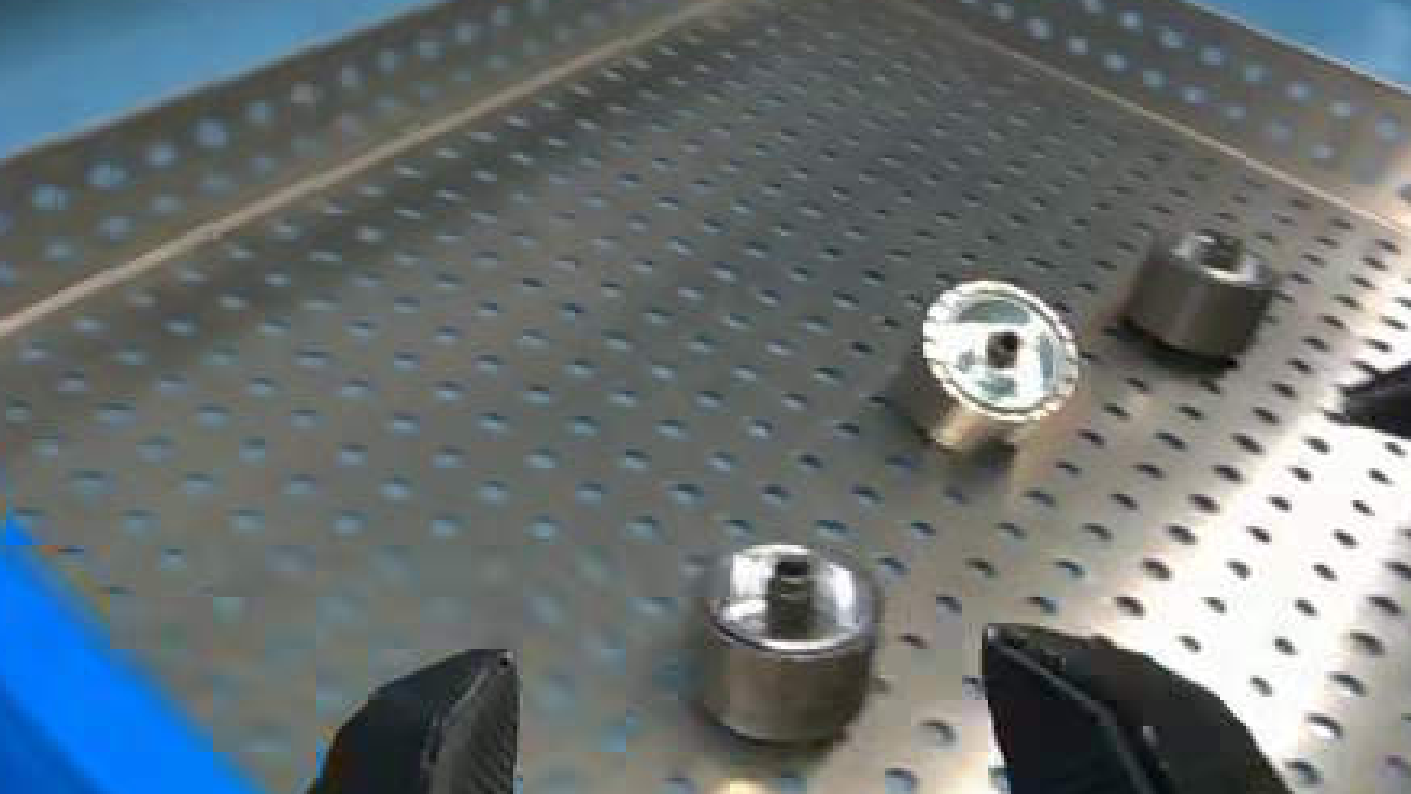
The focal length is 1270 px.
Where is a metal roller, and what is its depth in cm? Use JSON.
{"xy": [1202, 292], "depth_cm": 34.8}
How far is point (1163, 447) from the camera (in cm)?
32.9
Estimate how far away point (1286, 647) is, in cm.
29.2
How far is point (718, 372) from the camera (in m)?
0.327
